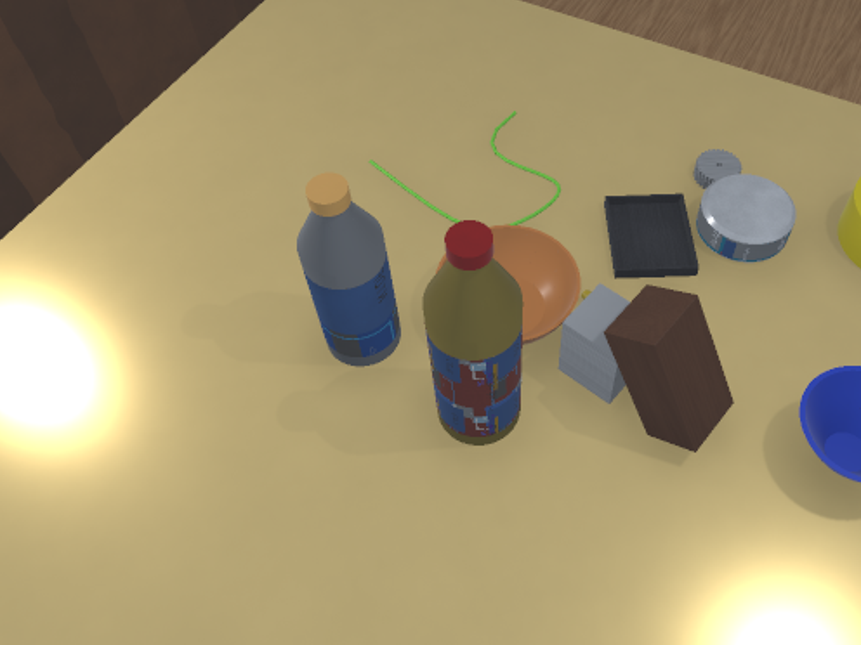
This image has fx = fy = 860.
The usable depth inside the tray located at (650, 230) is 10 mm.
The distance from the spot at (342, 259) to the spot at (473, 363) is 125 mm.
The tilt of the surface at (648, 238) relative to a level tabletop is 0 deg.
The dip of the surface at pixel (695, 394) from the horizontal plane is 61 deg.
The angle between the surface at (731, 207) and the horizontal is 0 deg.
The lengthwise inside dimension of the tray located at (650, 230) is 85 mm.
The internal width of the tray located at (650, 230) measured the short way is 70 mm.
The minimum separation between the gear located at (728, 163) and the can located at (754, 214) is 6 mm.
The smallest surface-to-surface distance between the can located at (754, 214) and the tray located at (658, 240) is 8 mm.
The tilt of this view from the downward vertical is 34 deg.
